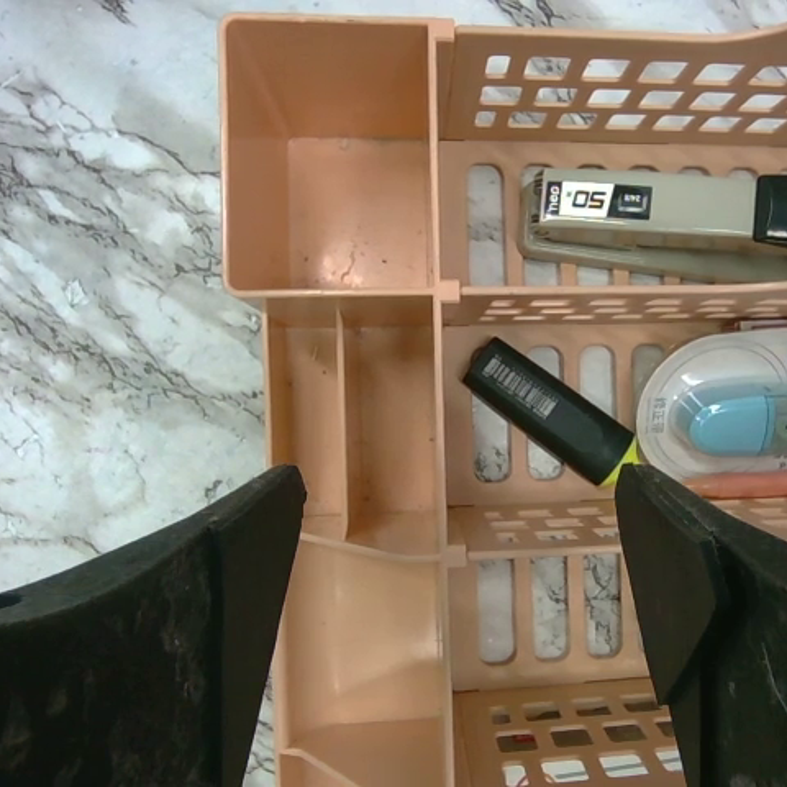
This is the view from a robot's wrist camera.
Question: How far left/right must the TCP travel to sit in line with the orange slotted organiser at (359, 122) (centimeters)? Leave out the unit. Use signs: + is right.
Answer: -4.3

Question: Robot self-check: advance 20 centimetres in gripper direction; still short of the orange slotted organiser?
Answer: Nope

